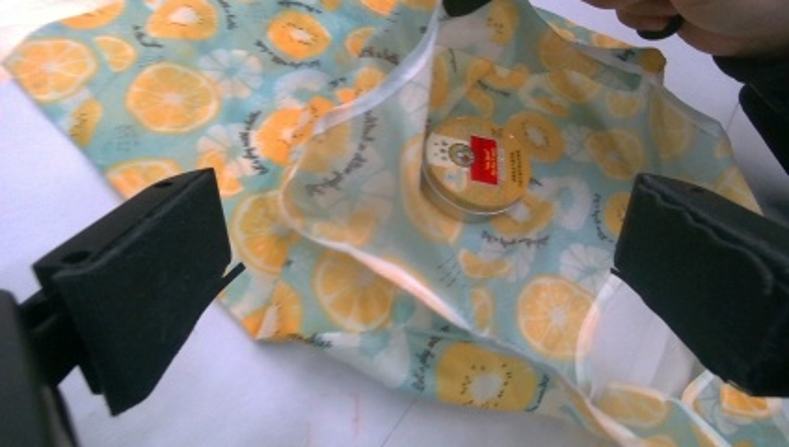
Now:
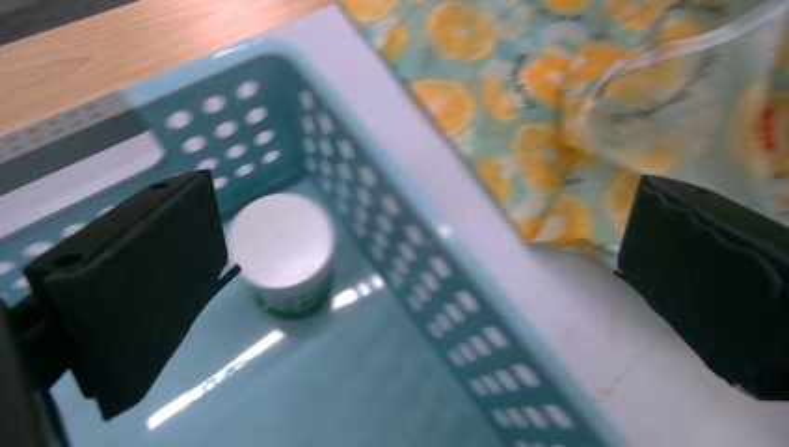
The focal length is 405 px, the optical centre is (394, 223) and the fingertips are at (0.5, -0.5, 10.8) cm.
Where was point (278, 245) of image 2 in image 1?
out of view
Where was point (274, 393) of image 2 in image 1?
out of view
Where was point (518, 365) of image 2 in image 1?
out of view
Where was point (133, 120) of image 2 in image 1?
out of view
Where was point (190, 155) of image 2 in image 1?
out of view
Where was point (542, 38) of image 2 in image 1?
[276, 91]
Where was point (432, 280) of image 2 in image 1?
out of view
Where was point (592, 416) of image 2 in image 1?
out of view
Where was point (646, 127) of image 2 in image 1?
[339, 196]
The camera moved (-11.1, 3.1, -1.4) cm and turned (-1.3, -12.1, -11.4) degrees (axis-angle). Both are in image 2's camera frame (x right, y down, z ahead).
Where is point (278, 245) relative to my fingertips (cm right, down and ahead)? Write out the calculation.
In image 1: out of view, so can't triangulate
Estimated depth ≈ 15.6 cm
Right of the camera = (x − centre x) × depth ÷ focal length = (278 − 394) × 15.6 ÷ 405 = -4.5 cm
Down from the camera = (y − centre y) × depth ÷ focal length = (245 − 223) × 15.6 ÷ 405 = 0.8 cm
From the fingertips = (right, down, depth) − fingertips = (-4.5, 0.8, 15.6) − (0.5, -0.5, 10.8) = (-5.0, 1.3, 4.8) cm
Between the fingers? no
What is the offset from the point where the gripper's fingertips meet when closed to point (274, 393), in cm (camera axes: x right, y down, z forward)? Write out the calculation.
In image 1: out of view, so can't triangulate
Estimated depth ≈ 18.2 cm
Right of the camera = (x − centre x) × depth ÷ focal length = (274 − 394) × 18.2 ÷ 405 = -5.4 cm
Down from the camera = (y − centre y) × depth ÷ focal length = (393 − 223) × 18.2 ÷ 405 = 7.6 cm
From the fingertips = (right, down, depth) − fingertips = (-5.4, 7.6, 18.2) − (0.5, -0.5, 10.8) = (-5.9, 8.1, 7.4) cm
Between the fingers? no
